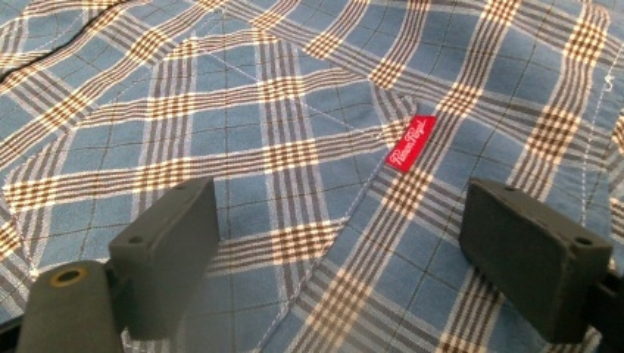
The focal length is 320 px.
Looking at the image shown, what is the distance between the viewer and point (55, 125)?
0.566ft

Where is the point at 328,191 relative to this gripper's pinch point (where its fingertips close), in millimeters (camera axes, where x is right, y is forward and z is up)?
(-1, 38, -1)

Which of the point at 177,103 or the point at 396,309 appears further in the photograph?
the point at 177,103

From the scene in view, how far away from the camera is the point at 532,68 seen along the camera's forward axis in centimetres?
17.0

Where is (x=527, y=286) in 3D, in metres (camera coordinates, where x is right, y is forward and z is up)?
(0.055, 0.081, -0.028)

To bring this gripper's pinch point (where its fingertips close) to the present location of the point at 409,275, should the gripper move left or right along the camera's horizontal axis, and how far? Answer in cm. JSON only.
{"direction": "right", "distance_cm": 3.1}

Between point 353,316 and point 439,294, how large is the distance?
3.5cm

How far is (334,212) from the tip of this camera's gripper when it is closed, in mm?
34

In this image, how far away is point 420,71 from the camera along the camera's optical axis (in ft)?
0.61

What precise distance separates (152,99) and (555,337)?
0.20 m

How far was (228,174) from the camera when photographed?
0.15 meters

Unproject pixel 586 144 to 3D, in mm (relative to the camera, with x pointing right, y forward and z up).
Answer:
(133, 154, 15)

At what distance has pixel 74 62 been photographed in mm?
198

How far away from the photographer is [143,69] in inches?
7.61

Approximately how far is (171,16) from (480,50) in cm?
20.0

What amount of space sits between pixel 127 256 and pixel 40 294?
1.4cm

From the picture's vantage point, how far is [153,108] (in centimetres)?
17.8

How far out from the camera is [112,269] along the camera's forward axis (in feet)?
0.22

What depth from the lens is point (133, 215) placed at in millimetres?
145

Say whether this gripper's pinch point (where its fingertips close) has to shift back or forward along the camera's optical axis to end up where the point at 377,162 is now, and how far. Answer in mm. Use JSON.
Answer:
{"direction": "forward", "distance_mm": 45}

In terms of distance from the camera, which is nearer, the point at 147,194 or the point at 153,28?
the point at 147,194

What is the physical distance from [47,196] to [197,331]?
10.0 cm

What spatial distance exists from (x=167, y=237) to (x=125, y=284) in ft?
0.04

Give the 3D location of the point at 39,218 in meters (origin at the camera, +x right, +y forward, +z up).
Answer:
(-0.124, 0.145, -0.019)

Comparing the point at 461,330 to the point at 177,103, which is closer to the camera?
the point at 461,330
